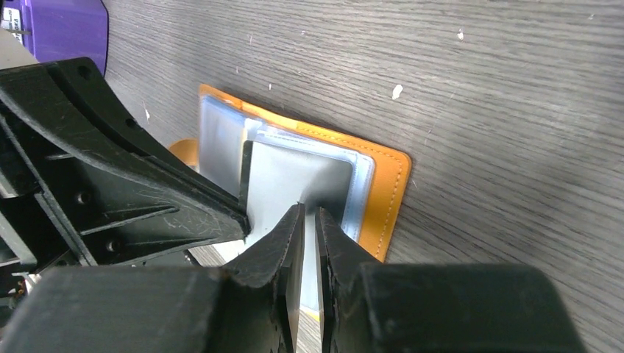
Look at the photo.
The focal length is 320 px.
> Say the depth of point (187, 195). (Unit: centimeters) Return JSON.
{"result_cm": 15.6}
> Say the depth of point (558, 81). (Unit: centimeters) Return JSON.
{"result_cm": 9.2}
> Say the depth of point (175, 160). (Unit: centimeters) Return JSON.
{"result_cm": 16.8}
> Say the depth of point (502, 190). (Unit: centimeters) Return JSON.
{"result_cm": 10.6}
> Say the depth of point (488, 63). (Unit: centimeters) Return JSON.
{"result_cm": 10.4}
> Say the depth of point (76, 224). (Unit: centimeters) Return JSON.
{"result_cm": 15.3}
